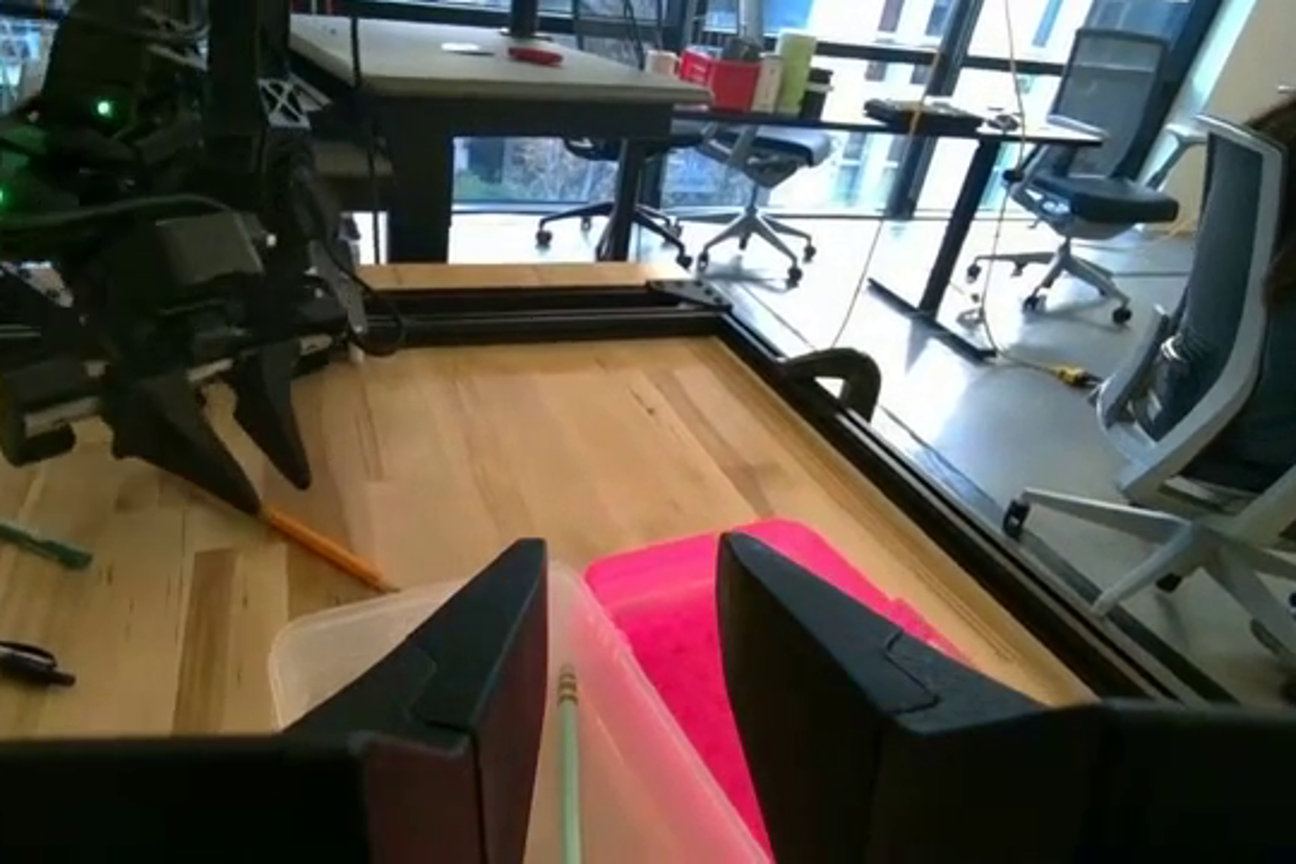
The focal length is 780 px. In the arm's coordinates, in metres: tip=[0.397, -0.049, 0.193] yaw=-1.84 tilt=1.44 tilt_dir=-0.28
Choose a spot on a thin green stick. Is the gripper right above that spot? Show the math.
Thin green stick: pixel (570, 757)
Where the gripper would land: below the picture
Error right in the picture ≈ 0.008 m
Error up in the picture ≈ 0.124 m
Picture right, in the arm's axes = (cos(yaw), sin(yaw)) = (cos(-1.84), sin(-1.84)) = (-0.266, -0.964)
Picture up, in the arm's axes = (-sin(yaw), cos(yaw)) = (0.964, -0.266)
Move = error right × picture right + error up × picture up = 0.008 × (-0.266, -0.964) + 0.124 × (0.964, -0.266) = (0.117, -0.041) m
Target = tip + move = (0.397, -0.049) + (0.117, -0.041) = (0.514, -0.090) m
Distance to move = √(0.117² + (-0.041)²) = 0.124 m
Lined up (within 0.02 m)? 0.124 ≥ 0.02, so no
